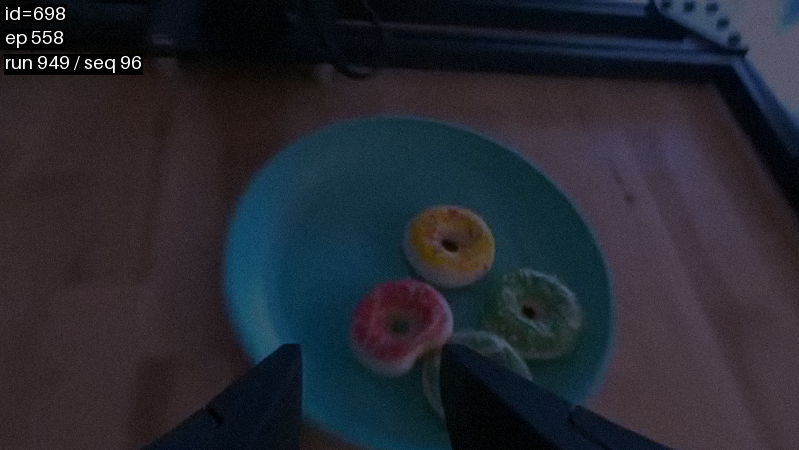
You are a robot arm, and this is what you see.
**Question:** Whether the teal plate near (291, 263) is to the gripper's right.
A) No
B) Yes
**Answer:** A

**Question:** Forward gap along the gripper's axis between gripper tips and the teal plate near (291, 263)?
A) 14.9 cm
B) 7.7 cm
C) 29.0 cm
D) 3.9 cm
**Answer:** A

